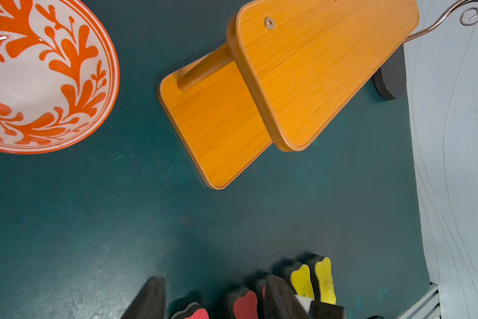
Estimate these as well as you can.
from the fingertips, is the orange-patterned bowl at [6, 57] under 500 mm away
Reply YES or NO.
YES
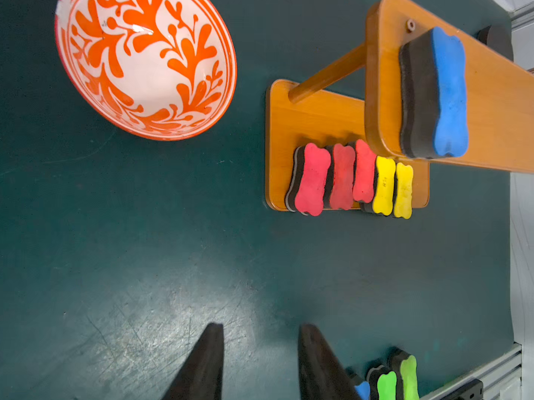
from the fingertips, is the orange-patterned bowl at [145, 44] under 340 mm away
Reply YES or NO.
YES
